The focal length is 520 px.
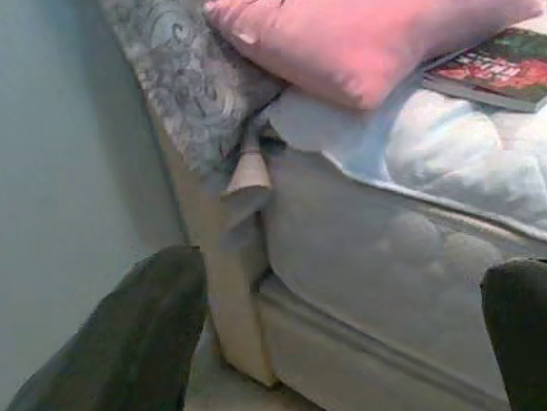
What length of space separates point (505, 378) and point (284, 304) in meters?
0.73

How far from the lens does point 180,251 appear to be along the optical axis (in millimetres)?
97

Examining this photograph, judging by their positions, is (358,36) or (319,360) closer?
(358,36)

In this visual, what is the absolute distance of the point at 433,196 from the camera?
1.770ft

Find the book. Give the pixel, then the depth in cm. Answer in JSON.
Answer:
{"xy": [518, 65], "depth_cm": 58.7}

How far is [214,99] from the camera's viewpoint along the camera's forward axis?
637mm

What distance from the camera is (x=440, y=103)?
56.7 cm

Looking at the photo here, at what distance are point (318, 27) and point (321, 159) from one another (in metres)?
0.15

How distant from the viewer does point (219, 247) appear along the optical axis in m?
0.80

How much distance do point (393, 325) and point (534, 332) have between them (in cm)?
60.6

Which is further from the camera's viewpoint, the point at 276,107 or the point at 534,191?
the point at 276,107

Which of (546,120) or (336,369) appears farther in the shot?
(336,369)

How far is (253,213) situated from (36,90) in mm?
311

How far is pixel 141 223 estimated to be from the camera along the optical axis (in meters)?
0.82

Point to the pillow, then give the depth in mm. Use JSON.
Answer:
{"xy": [365, 9], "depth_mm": 560}

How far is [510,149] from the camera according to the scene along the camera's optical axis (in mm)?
499

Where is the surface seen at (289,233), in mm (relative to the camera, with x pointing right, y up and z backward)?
(23, -40, -722)

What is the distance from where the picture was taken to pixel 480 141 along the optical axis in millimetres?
518

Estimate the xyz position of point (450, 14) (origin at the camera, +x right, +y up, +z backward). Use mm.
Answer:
(206, 221, -598)
